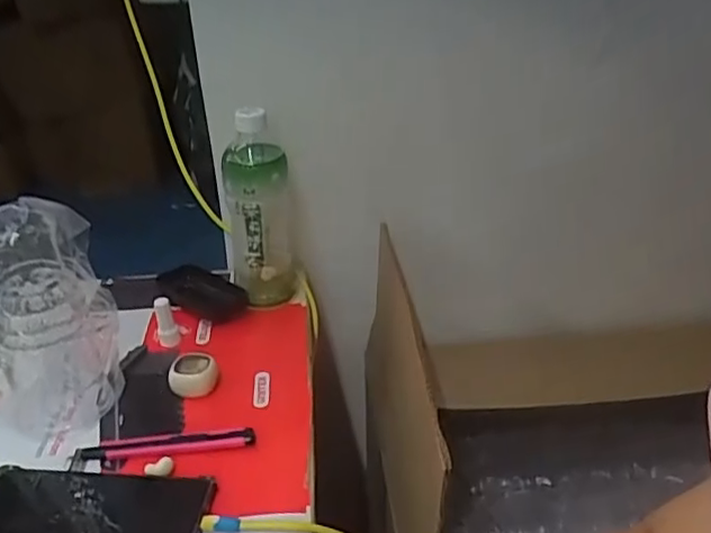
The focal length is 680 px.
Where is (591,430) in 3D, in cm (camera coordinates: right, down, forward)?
(28.9, 20.1, 83.8)

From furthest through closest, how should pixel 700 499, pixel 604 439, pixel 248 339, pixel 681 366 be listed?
pixel 681 366 > pixel 604 439 > pixel 248 339 > pixel 700 499

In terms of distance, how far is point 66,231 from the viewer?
516 mm

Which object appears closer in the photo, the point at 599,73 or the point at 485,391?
the point at 599,73

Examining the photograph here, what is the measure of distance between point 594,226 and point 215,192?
16.95 inches

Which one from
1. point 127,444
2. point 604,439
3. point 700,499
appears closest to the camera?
point 700,499

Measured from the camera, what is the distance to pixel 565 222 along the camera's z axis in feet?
2.46

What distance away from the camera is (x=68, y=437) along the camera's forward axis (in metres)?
0.55

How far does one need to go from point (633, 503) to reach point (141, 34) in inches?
31.01

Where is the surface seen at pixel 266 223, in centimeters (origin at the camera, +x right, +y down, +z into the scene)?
(-9.1, -4.4, 69.1)

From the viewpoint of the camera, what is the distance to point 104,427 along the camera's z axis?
570mm

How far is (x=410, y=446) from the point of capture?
0.91 meters

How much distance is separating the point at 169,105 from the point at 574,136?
1.437 feet

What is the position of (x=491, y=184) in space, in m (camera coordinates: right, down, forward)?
(0.128, -0.077, 0.645)

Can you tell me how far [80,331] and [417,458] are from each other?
0.52 meters

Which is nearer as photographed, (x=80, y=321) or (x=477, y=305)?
(x=80, y=321)

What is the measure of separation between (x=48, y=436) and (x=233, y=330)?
0.20 metres

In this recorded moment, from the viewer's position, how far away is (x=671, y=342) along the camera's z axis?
3.050 ft

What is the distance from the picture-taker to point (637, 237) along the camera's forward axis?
81.5 centimetres

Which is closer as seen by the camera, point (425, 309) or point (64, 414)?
point (64, 414)

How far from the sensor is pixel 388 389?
34.55 inches

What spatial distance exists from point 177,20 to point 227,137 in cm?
13.8

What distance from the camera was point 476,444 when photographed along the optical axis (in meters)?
0.82
